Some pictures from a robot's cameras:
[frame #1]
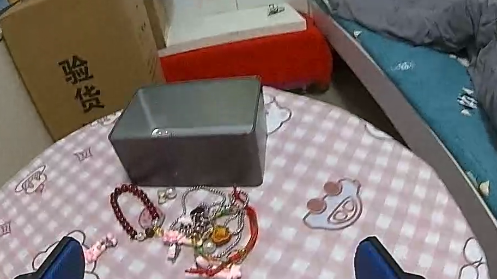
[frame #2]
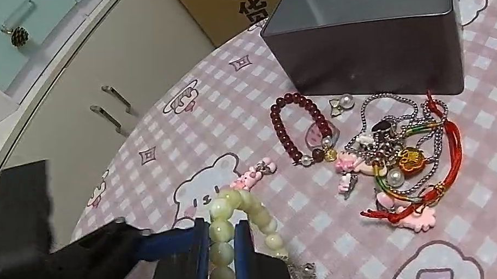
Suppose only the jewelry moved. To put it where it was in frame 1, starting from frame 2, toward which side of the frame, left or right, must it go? left
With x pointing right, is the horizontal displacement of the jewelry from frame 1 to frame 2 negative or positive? positive
